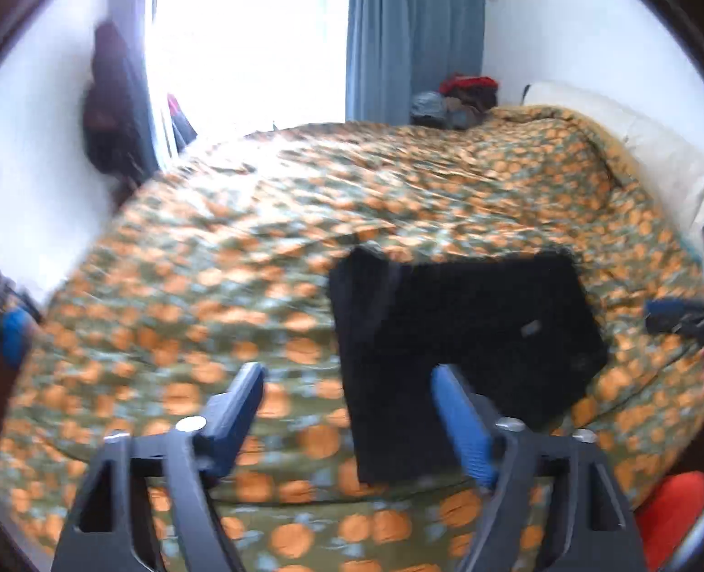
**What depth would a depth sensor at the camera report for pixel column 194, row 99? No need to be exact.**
2127 mm

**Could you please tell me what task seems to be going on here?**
The gripper seems to be handling or folding a dark piece of fabric laid on a bed.

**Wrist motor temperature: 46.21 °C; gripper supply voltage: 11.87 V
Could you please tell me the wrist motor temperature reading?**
46.21 °C

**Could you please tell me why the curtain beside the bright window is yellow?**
The curtain beside the window is actually blue, not yellow.

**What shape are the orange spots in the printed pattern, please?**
Roughly round

